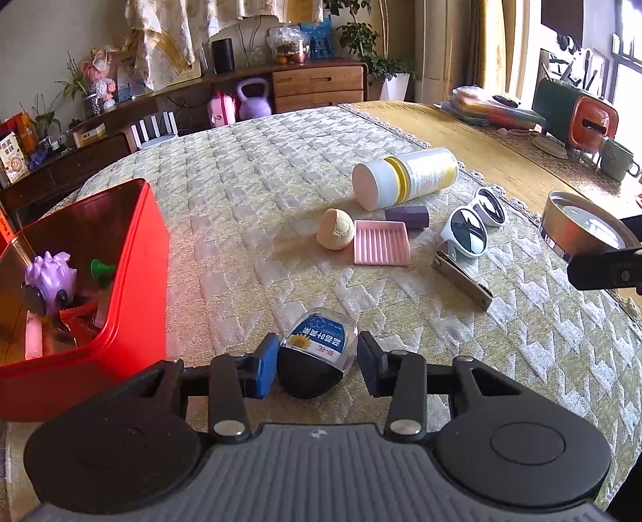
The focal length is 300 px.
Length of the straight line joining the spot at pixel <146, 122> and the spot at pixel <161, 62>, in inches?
Best guess: 14.5 in.
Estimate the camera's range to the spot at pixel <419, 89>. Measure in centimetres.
The spot at pixel <419, 89> sits about 156.8 cm away.
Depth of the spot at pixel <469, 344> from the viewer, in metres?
I'd say 0.166 m.
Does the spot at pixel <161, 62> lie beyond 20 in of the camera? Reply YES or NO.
YES.
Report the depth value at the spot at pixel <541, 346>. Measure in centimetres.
The depth is 15.6 cm.
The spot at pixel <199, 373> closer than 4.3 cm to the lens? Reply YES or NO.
NO.
